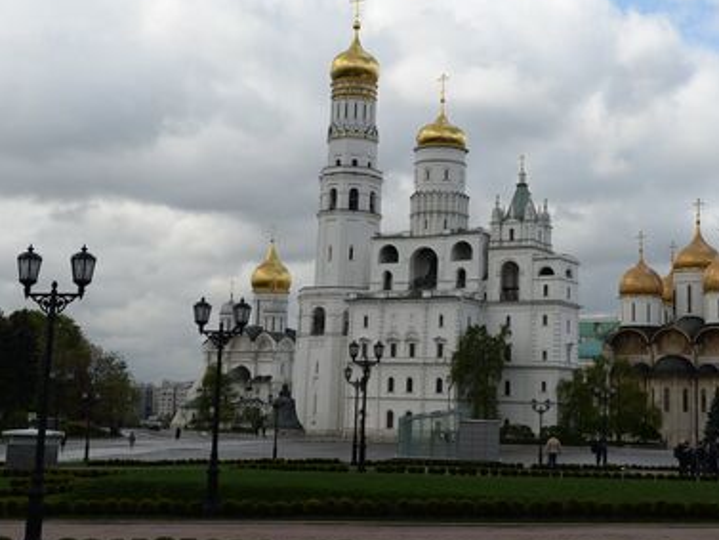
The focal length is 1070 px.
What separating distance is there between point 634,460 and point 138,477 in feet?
111

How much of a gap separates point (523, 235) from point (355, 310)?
13565mm

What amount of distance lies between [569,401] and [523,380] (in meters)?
5.81

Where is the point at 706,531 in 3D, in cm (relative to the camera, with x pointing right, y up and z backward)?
(646, -487, -1965)

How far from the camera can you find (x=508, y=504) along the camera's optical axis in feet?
69.9

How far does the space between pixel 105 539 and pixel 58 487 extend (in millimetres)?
8143

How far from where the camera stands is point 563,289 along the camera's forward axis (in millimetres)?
76463

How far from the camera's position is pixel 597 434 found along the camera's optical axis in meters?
71.1

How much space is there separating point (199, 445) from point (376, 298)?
1881cm

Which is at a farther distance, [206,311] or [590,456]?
[590,456]

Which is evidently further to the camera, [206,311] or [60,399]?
[60,399]

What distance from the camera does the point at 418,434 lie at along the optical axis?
1742 inches

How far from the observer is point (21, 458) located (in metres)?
32.4

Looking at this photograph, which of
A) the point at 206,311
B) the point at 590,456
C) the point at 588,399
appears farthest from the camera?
the point at 588,399

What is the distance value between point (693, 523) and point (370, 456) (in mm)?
32235

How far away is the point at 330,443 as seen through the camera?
7057cm

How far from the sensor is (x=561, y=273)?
76644 millimetres

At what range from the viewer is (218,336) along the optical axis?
24533mm

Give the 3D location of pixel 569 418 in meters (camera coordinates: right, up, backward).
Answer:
(14.02, -9.94, -70.82)

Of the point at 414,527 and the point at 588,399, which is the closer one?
the point at 414,527

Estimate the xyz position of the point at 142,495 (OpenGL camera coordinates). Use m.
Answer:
(-4.68, -4.86, -23.31)

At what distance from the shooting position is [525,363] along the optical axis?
76196mm

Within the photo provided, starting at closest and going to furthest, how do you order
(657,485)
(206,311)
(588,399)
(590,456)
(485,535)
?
(485,535) < (206,311) < (657,485) < (590,456) < (588,399)
